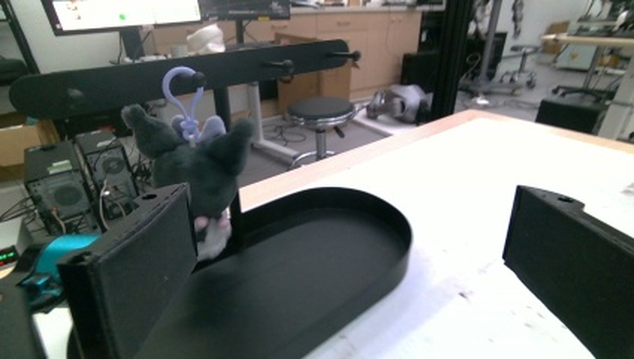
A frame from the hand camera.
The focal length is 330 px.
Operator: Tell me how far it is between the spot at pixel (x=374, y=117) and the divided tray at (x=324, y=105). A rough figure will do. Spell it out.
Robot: no divided tray in this image
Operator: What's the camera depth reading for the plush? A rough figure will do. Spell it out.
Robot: twenty-five centimetres
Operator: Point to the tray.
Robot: (x=329, y=247)
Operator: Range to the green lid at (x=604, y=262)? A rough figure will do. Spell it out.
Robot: can't see any green lid
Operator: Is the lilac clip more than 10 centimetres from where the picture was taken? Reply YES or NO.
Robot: YES
